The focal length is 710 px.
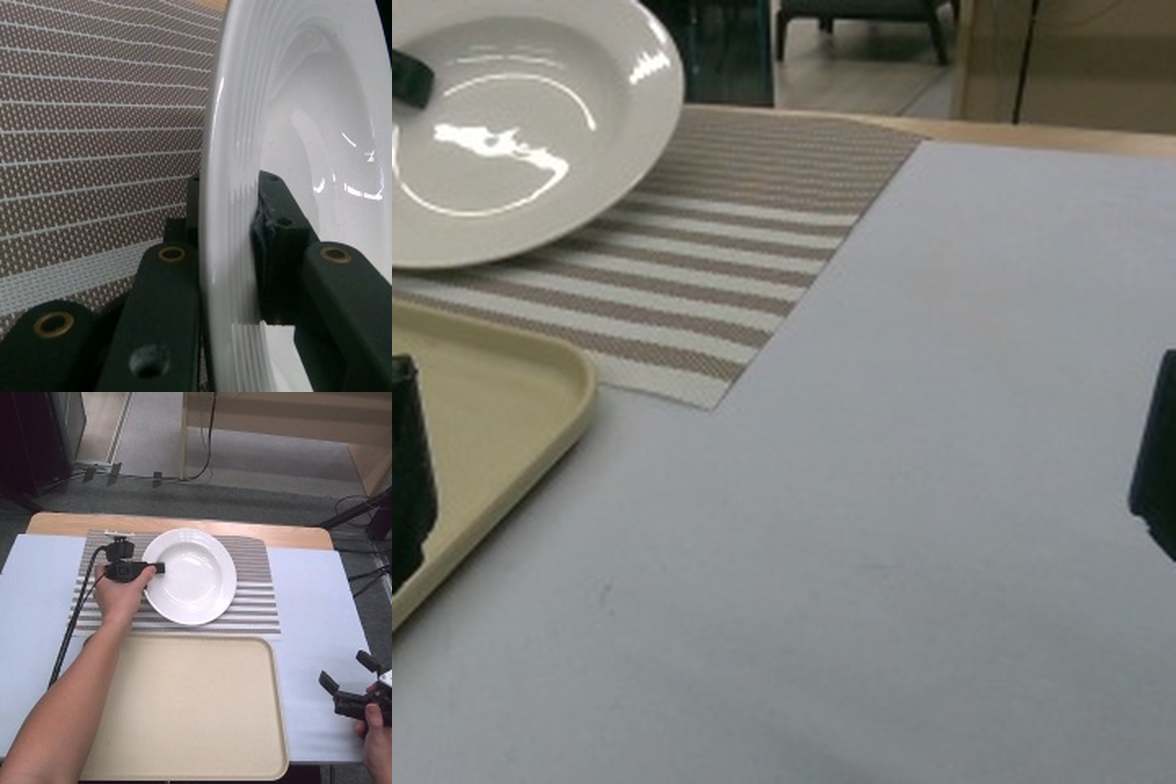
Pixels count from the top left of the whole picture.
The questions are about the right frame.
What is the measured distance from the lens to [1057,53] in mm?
1348

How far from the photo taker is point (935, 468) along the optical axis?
20.7cm

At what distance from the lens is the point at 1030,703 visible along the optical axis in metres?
0.15

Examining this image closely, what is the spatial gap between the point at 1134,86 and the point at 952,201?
122.8 cm

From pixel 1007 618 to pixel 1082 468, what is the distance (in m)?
0.06

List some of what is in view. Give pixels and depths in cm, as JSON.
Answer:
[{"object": "white plate", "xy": [472, 132], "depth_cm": 36.4}, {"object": "striped placemat", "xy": [726, 246], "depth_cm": 32.4}, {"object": "pale tabletop", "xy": [1020, 406], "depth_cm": 22.7}]

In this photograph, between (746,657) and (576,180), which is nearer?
(746,657)

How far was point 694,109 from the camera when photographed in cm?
49.8

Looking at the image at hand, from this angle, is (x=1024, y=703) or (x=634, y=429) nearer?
(x=1024, y=703)

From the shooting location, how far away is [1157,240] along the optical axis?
0.31 m

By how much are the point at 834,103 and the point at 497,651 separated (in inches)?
116.90

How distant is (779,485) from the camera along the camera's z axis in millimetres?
205

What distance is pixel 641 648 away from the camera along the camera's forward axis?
164 millimetres

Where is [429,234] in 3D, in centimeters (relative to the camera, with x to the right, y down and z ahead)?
(-16.9, -7.6, 32.6)

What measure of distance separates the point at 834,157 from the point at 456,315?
0.23 m

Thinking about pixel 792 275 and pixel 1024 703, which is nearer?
pixel 1024 703

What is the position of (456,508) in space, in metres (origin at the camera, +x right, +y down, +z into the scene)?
(-0.095, 0.033, 0.197)

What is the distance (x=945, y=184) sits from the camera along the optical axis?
0.37 metres
